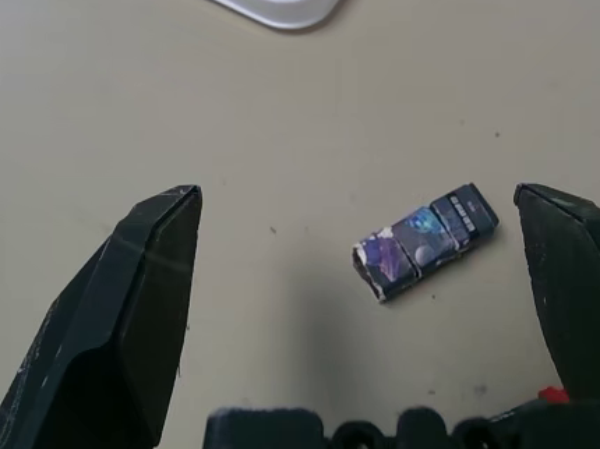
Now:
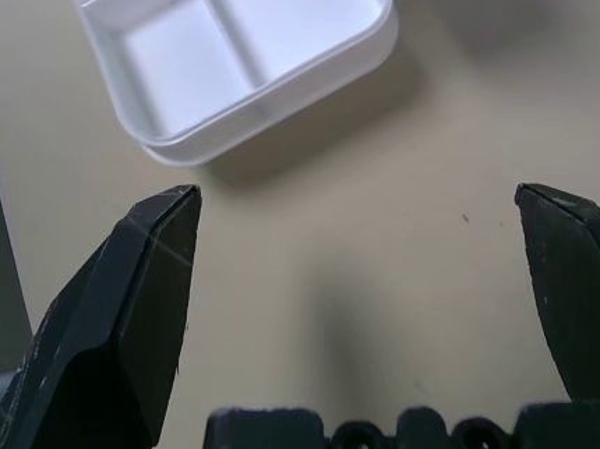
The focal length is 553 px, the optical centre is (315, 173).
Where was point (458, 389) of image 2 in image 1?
[279, 394]
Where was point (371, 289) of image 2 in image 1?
[190, 313]
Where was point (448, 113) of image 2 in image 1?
[250, 134]
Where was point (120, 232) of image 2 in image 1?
on the gripper
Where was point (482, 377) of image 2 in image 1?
[300, 378]
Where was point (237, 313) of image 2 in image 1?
hidden
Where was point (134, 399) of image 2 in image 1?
on the gripper
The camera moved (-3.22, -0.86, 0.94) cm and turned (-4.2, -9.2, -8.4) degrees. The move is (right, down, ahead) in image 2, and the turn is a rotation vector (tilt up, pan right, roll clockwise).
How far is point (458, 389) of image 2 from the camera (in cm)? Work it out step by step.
Same point in image 1: (279, 394)
Lens distortion: small
Without the rotation = (279, 394) rotated by (4.2, 9.2, 8.4) degrees = (339, 347)
Shift in x = 339 - 458 = -119 px
Pixels from centre = 339 - 315 = 24 px
Depth = (focal length · move right - pixels from centre · move ahead) / shift = (553 · (-3.22) - 24 · 0.94) / (-119) = (-1780.66 - 22.56) / (-119) = -1803.22 / (-119) = 15.2 cm
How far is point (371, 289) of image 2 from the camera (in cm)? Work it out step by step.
Same point in image 1: (190, 313)
Lens distortion: small
Without the rotation = (190, 313) rotated by (4.2, 9.2, 8.4) degrees = (266, 255)
Shift in x = 266 - 371 = -105 px
Pixels from centre = 266 - 315 = -49 px
Depth = (focal length · move right - pixels from centre · move ahead) / shift = (553 · (-3.22) - (-49) · 0.94) / (-105) = (-1780.66 - (-46.06)) / (-105) = -1734.6 / (-105) = 16.5 cm
